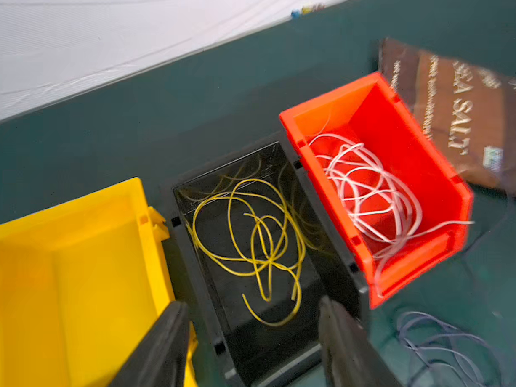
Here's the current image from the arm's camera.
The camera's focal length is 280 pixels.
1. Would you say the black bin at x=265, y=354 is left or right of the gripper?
Right
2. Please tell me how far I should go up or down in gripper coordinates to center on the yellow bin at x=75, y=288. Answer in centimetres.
Down: 13.5 centimetres
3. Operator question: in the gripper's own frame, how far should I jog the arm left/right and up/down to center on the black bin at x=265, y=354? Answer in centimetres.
Right: 1.0 centimetres, then down: 17.2 centimetres
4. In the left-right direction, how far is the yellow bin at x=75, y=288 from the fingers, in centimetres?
Left: 16.9 centimetres
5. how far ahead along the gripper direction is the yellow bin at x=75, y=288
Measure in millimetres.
124 millimetres
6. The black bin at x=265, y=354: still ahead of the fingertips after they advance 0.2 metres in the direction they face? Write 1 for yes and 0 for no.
0
